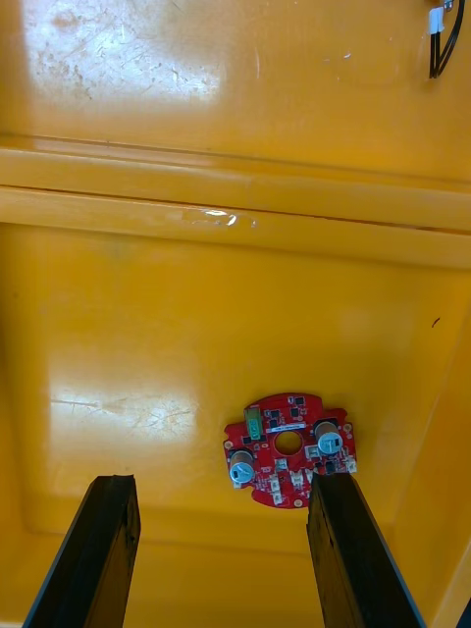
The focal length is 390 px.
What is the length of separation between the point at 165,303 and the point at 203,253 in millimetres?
41

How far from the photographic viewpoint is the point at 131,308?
246mm

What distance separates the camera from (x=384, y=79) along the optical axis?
7.81 inches

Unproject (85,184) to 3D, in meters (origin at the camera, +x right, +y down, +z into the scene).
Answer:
(-0.058, -0.049, 0.158)

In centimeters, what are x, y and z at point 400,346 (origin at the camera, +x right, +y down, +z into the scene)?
(11.4, 2.8, 25.1)

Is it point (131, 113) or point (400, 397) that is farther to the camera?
point (400, 397)

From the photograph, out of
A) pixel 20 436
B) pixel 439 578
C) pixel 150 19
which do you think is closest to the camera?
pixel 150 19

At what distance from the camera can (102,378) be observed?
10.44 inches

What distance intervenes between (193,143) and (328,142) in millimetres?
73

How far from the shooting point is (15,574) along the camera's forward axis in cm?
29.8

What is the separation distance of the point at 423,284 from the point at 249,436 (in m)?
0.150

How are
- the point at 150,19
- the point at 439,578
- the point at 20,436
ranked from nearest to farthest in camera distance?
the point at 150,19 < the point at 439,578 < the point at 20,436

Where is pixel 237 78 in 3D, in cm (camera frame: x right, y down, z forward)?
(0.6, -11.8, 20.0)

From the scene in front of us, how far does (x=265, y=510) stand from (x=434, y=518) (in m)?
0.121

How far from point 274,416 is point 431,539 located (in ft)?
0.446

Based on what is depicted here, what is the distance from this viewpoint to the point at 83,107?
0.206m

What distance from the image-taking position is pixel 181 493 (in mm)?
301

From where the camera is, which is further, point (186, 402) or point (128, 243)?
point (186, 402)

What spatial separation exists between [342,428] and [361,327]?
0.074 meters

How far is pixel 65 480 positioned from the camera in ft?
0.984

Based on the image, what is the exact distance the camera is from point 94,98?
8.07 inches

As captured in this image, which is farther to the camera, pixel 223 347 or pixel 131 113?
pixel 223 347

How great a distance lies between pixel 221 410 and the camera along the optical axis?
272 mm
